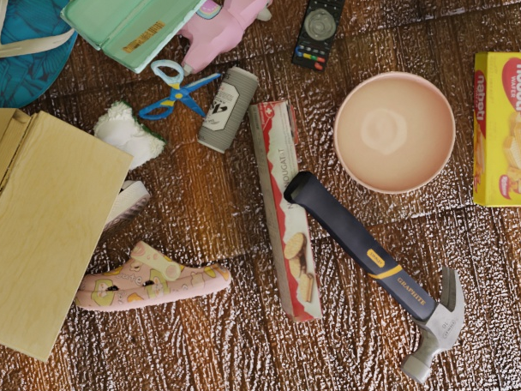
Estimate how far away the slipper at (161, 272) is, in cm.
98.0
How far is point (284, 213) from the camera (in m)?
0.969
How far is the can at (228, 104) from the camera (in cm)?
100.5
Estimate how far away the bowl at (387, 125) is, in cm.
99.7
